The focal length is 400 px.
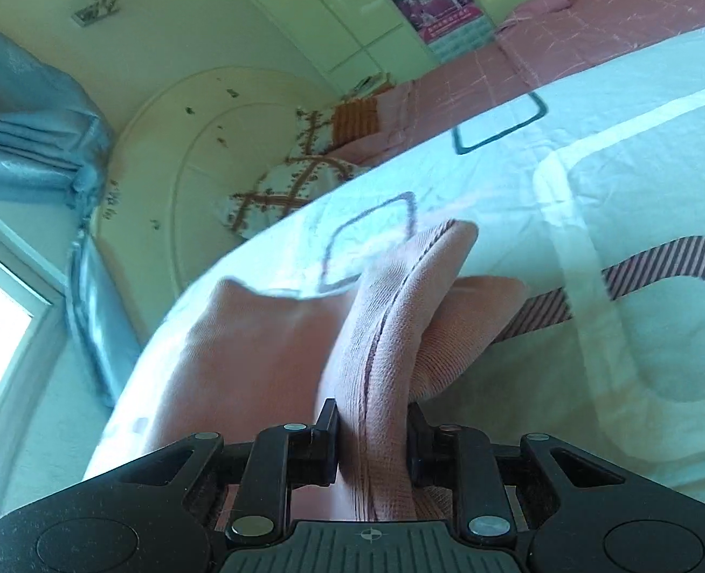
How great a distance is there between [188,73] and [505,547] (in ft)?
5.37

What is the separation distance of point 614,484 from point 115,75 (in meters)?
1.48

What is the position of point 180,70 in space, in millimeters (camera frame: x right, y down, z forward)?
(-651, -818, 1261)

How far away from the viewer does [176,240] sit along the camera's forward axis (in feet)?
3.28

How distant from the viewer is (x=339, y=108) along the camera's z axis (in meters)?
1.60

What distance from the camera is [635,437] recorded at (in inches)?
5.23

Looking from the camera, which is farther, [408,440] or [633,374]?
[633,374]

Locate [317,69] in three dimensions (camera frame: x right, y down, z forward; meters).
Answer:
(-0.221, -1.297, 2.157)

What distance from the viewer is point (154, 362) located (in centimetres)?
53.6

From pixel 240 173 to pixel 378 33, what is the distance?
1353 mm

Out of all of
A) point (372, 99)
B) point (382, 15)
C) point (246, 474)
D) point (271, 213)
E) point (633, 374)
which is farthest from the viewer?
point (382, 15)

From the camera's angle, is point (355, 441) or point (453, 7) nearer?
point (355, 441)

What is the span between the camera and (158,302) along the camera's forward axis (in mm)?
900

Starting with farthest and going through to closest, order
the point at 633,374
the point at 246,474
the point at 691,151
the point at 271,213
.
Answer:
the point at 271,213 > the point at 691,151 > the point at 633,374 > the point at 246,474

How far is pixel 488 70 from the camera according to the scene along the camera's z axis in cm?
123.4

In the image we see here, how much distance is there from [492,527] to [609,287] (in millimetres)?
183

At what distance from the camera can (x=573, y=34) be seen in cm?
91.4

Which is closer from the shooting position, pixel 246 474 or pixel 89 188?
pixel 246 474

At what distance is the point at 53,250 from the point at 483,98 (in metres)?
1.28

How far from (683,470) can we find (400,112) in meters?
1.58

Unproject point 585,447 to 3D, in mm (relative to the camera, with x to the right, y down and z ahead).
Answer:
(104, 70, 147)

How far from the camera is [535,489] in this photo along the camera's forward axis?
0.227 feet

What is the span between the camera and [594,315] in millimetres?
185
